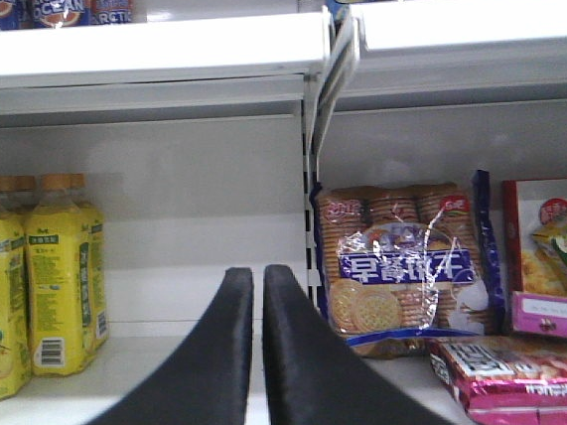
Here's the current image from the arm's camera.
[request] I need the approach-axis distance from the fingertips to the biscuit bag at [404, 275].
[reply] The biscuit bag at [404, 275]: 0.354 m.
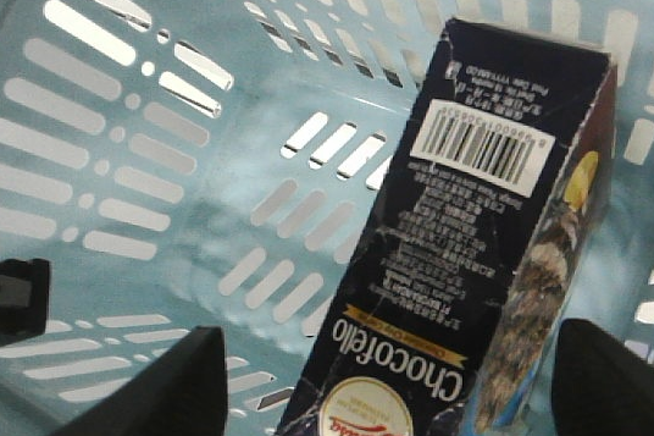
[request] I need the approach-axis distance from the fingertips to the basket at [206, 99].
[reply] The basket at [206, 99]: 0.224 m.
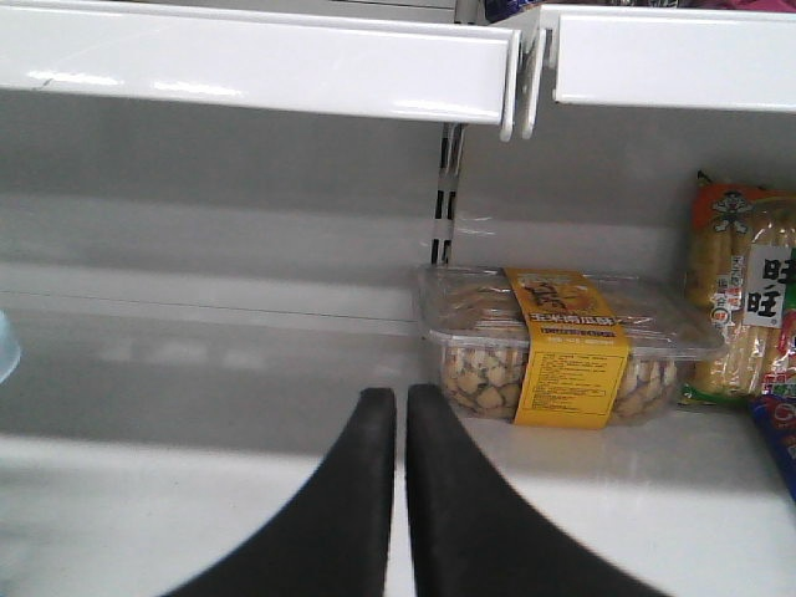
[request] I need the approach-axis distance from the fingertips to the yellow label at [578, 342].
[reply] The yellow label at [578, 342]: 0.304 m.
